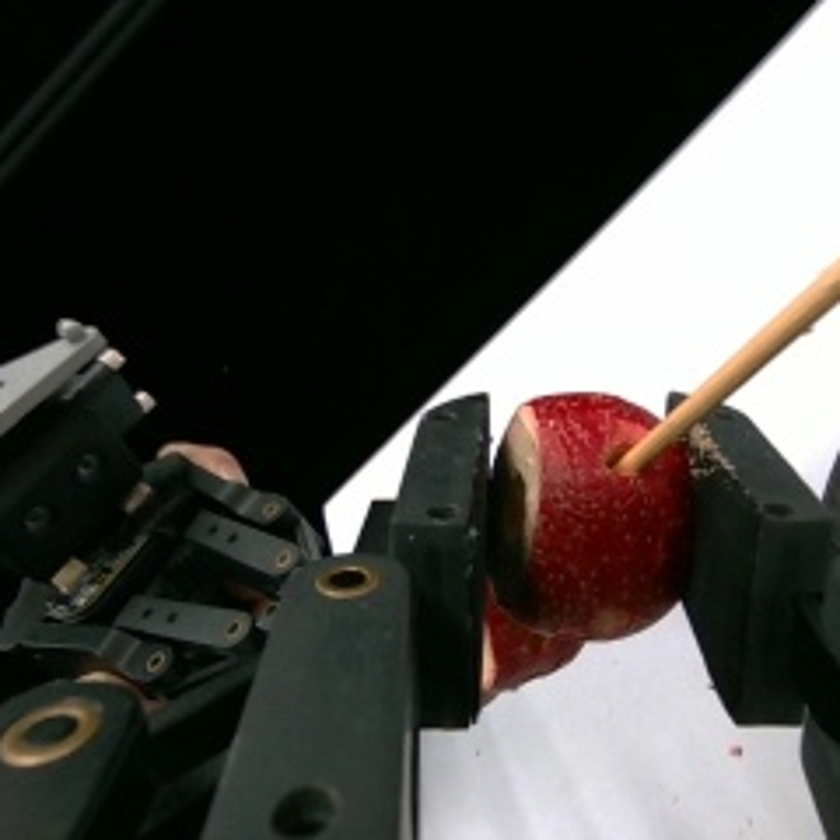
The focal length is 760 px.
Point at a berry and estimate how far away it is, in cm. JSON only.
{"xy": [586, 516], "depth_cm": 8.7}
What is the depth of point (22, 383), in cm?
19.5
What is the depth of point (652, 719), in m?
0.23
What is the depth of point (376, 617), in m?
0.06
